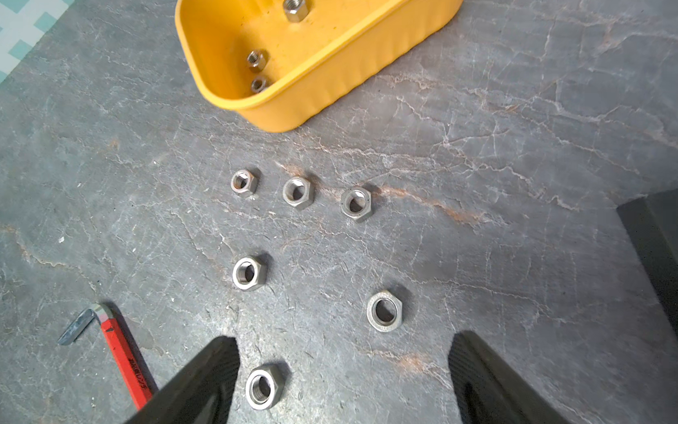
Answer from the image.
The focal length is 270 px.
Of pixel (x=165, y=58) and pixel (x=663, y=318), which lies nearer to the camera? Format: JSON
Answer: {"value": "pixel (x=663, y=318)"}
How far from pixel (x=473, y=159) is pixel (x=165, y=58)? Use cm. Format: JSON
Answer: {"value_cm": 37}
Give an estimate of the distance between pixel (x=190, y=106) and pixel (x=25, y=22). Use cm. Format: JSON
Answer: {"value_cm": 38}
